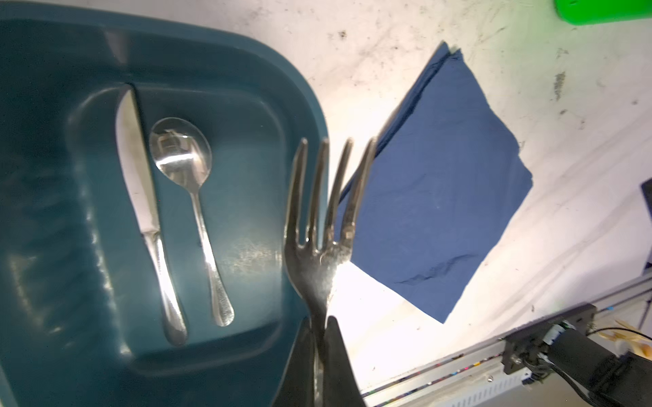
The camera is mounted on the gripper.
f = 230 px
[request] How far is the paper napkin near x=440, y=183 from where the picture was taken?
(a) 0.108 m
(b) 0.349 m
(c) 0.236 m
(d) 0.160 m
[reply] c
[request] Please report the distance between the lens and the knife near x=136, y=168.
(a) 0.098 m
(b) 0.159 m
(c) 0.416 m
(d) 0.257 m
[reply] b
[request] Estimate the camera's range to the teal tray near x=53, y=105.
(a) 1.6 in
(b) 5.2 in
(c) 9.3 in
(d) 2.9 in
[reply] b
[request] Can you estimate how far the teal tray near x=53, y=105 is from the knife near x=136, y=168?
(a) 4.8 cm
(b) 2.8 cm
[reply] a
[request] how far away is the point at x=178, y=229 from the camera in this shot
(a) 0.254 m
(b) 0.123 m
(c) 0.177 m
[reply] c
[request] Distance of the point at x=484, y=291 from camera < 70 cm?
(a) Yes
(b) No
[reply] a
